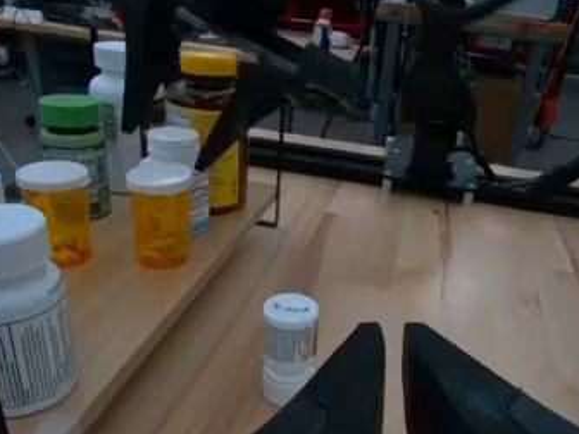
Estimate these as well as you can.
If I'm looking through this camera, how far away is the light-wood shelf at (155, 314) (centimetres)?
37.1 centimetres.
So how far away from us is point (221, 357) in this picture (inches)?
It's 15.7 inches away.
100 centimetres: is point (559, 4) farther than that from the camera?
yes
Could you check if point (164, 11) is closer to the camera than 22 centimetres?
no
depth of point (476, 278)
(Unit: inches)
20.9 inches.
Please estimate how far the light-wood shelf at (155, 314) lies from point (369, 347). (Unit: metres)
~0.300 metres
